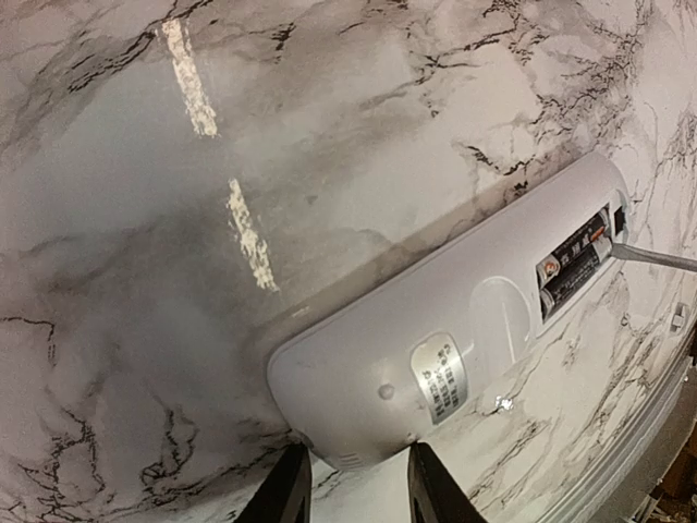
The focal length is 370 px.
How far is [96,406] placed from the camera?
7.0 centimetres

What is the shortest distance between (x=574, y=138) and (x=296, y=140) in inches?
4.26

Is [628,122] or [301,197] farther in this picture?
[628,122]

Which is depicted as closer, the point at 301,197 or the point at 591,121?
the point at 301,197

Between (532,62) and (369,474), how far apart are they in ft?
0.493

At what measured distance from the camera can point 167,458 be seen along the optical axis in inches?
3.14

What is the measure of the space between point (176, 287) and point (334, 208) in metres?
0.040

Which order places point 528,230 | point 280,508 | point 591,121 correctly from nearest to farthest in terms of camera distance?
point 280,508
point 528,230
point 591,121

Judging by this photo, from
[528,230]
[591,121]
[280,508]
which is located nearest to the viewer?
[280,508]

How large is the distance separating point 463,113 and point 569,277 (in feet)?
0.189

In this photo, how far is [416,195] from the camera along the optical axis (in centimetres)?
9.4

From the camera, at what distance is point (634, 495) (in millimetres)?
374

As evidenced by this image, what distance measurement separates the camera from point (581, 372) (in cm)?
15.8

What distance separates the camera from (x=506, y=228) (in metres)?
0.095

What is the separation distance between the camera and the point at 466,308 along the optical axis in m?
0.084

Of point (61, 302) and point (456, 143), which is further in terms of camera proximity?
point (456, 143)

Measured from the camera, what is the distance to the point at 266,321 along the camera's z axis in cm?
8.4

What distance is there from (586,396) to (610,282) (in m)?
0.067

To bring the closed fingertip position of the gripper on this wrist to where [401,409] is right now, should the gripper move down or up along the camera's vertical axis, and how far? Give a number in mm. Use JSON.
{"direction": "up", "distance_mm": 22}

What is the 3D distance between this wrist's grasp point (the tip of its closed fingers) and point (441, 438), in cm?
4.1

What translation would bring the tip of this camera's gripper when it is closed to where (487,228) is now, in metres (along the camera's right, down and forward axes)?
(0.035, -0.064, 0.003)

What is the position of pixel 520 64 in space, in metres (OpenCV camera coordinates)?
(0.054, -0.067, 0.100)

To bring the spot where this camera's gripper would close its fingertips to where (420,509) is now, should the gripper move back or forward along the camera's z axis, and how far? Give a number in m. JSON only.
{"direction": "back", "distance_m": 0.019}

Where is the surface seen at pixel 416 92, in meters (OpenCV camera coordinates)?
(0.016, -0.046, 0.087)

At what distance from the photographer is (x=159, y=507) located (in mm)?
81

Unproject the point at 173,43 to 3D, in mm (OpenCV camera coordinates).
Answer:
(-38, -48, 61)

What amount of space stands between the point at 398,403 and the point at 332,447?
1.9cm
